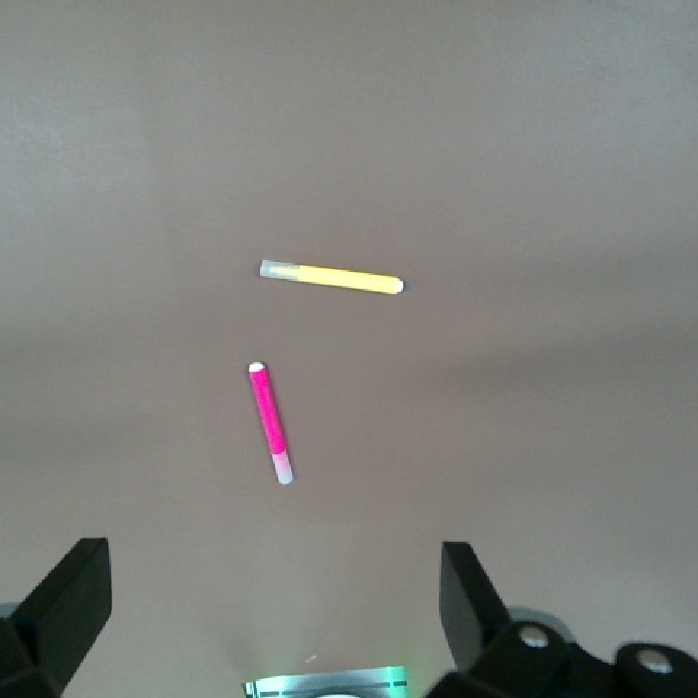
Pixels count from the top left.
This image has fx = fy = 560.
**Current distance from fingertips to the yellow pen near (272, 269)? Tell me briefly.**
The gap is 15.2 inches.

